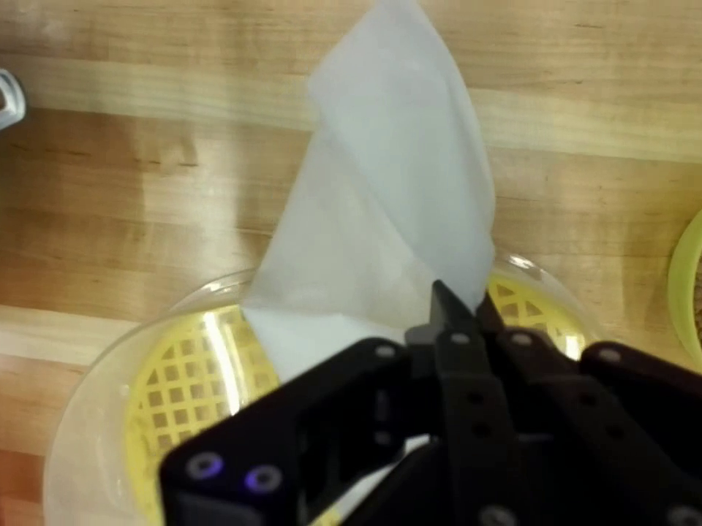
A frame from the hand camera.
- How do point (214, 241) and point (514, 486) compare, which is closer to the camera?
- Of point (214, 241) and point (514, 486), the one in front from the camera's view is point (514, 486).
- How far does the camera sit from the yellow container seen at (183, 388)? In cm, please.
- Looking through the camera, the yellow container seen at (183, 388) is about 26.2 centimetres away.
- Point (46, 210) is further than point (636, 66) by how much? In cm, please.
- The depth of point (46, 210) exceeds that of point (636, 66) by 4.3 centimetres.
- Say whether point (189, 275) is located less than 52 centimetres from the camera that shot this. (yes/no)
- yes
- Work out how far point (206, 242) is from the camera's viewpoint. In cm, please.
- The estimated depth of point (206, 242) from the camera is 27.3 centimetres.
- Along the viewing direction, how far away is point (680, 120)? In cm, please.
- Point (680, 120) appears at a camera distance of 23.9 centimetres.
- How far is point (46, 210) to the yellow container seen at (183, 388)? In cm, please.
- The distance from point (46, 210) to the yellow container seen at (183, 388) is 11.9 centimetres.
